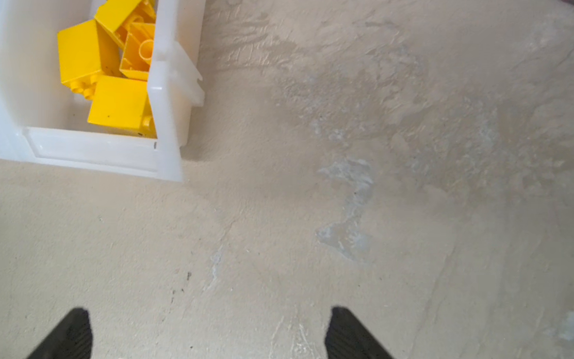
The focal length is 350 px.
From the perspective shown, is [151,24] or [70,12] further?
[70,12]

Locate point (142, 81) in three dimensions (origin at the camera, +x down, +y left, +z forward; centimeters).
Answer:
(-5.9, 9.4, 20.7)

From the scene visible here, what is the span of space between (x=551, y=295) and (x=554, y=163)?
0.215 ft

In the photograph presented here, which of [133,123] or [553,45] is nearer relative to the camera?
[133,123]

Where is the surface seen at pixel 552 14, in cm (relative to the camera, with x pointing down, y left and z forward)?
(-9.4, -15.4, 23.8)

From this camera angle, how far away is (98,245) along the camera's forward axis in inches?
9.21

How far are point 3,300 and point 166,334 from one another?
132 millimetres

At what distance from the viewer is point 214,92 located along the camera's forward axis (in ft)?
0.789

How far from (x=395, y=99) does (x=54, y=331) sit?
0.216 metres

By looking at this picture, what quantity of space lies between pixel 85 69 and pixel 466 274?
0.851ft

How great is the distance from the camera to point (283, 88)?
239mm

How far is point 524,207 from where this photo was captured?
23.0 cm

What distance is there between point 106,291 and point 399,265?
0.189 metres

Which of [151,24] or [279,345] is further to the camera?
[279,345]

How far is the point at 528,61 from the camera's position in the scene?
23.6 cm

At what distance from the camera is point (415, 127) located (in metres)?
0.235

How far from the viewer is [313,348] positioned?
22.6 centimetres

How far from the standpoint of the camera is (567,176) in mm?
230

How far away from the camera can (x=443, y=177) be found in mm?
232

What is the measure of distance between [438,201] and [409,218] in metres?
0.018

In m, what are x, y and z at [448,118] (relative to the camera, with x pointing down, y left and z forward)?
(-0.036, -0.094, 0.235)
